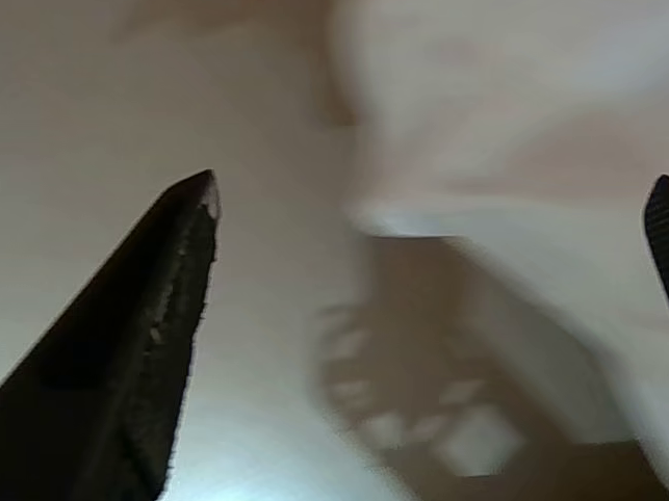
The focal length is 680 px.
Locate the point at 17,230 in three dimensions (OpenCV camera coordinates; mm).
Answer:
(-132, -9, 290)

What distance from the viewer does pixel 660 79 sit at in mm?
296

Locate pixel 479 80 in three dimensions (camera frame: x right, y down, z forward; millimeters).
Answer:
(74, -86, 337)

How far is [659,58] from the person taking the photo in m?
0.296

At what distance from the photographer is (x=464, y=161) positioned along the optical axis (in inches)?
13.77

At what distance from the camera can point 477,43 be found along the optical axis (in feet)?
1.096

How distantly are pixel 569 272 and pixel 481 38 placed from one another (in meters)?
0.126

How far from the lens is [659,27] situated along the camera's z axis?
29.5 centimetres

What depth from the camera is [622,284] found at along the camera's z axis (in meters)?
0.322

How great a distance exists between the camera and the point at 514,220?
0.343 meters

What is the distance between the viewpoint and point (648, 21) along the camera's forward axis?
0.297 metres

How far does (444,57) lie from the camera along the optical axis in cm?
34.2

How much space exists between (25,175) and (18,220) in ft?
0.065

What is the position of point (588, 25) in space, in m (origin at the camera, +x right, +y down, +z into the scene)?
(0.120, -0.106, 0.309)
